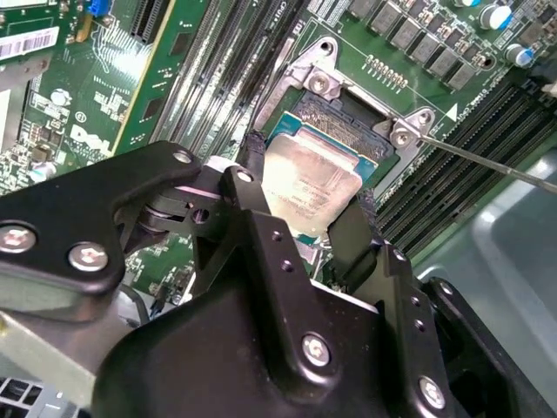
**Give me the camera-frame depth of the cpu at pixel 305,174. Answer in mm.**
roughly 141 mm

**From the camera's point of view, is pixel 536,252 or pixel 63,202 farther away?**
pixel 536,252

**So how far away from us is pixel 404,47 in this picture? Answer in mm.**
roughly 136 mm

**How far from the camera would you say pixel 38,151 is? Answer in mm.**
roughly 171 mm

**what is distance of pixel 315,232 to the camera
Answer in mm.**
roughly 160 mm

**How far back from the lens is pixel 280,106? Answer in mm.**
roughly 158 mm

